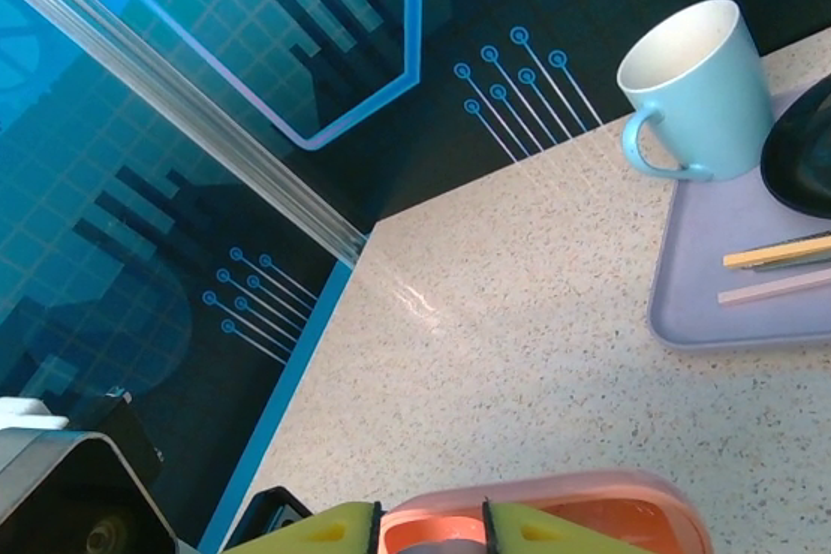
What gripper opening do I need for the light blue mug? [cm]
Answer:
To fit around the light blue mug, the fingers should spread 10 cm.
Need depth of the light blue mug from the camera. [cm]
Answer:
In camera coordinates, the light blue mug has a depth of 37 cm.
